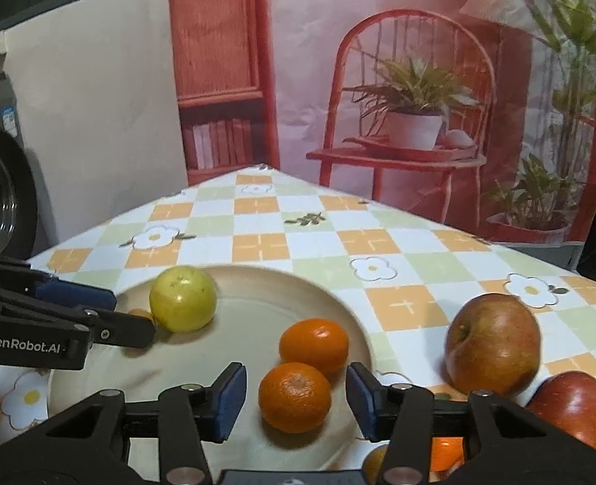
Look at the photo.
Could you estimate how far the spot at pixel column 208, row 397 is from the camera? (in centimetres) 9.9
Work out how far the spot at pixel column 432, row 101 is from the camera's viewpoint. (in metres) 0.777
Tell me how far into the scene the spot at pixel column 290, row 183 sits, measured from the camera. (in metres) 0.541
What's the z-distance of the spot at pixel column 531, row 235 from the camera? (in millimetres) 958
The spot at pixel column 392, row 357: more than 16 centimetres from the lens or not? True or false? true
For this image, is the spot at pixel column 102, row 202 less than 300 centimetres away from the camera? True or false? true
